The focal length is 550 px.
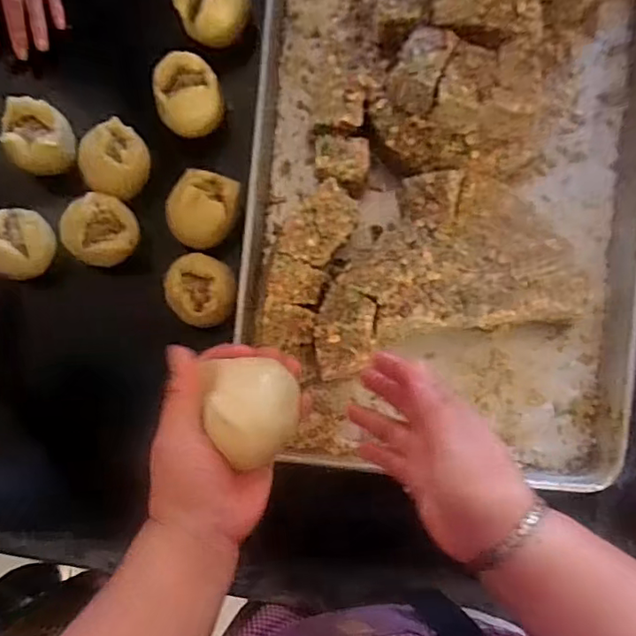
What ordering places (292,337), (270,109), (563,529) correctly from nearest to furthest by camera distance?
(563,529) → (292,337) → (270,109)

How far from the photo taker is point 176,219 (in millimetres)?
625

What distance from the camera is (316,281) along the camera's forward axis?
599mm

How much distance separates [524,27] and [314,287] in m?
0.305

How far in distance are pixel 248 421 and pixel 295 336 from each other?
242 mm

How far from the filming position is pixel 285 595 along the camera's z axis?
0.576 meters

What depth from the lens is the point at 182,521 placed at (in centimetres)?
32.7

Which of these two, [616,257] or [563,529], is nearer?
[563,529]

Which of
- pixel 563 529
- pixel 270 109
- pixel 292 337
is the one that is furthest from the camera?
pixel 270 109

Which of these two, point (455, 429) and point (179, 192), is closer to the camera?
point (455, 429)

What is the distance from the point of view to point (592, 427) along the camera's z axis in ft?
1.917

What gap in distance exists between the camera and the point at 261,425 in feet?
1.130

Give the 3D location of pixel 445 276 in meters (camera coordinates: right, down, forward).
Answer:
(0.127, -0.033, 0.583)

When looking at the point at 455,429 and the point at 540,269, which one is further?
the point at 540,269

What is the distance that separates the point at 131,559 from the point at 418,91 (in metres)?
0.494

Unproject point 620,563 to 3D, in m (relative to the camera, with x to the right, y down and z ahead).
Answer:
(0.171, 0.140, 0.296)

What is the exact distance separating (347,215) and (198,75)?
220 millimetres

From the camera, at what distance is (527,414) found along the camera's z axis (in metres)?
0.593

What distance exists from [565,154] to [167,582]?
0.602 m

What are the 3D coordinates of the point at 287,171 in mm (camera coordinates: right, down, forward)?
(-36, -154, 673)

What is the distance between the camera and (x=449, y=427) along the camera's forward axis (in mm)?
325

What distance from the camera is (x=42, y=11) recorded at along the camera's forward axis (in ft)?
2.319
